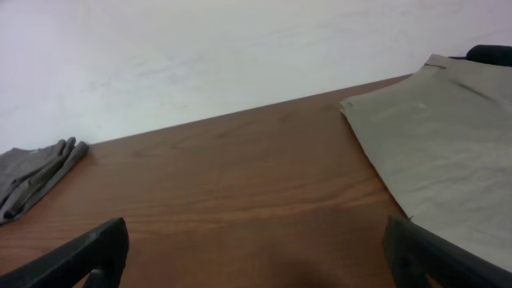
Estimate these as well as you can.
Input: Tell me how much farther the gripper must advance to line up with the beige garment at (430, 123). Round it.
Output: 26 centimeters
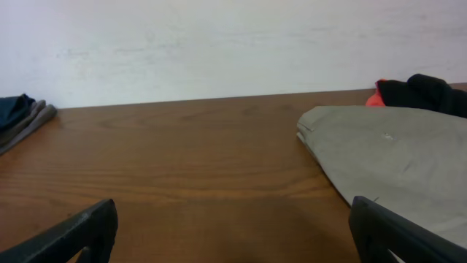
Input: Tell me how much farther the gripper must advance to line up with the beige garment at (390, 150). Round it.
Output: 21 centimeters
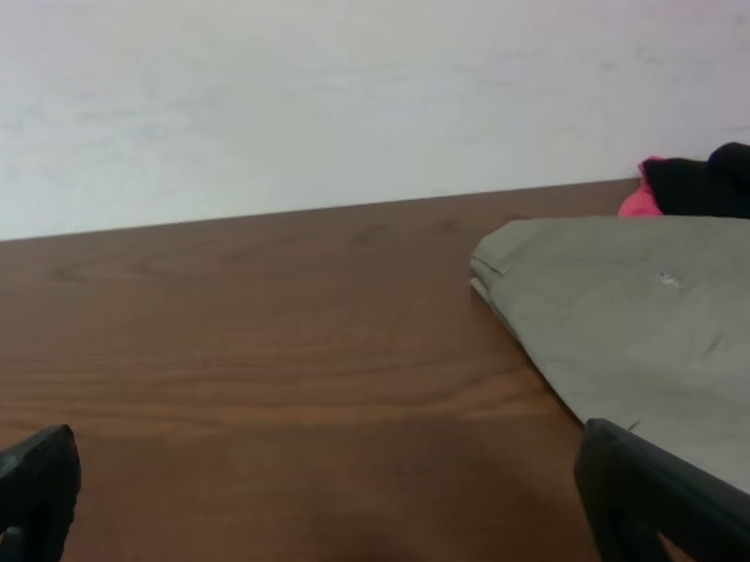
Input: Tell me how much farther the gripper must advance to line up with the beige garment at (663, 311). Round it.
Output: 21 centimeters
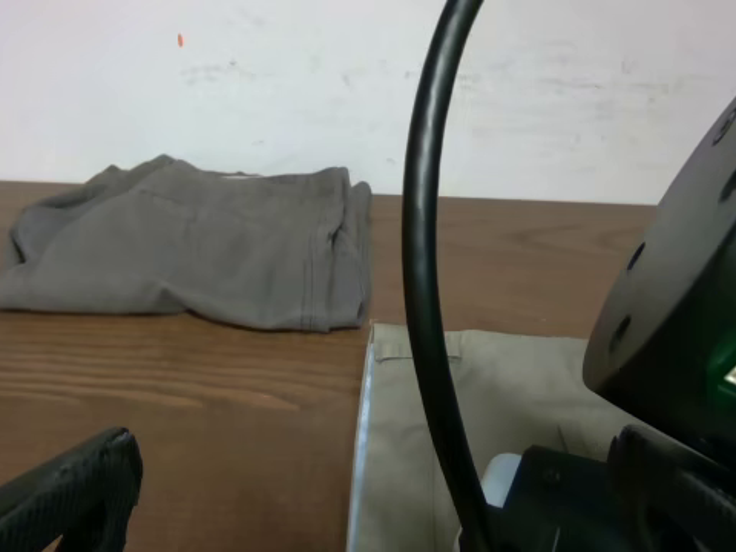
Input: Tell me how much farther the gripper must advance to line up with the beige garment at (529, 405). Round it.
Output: 19 centimeters
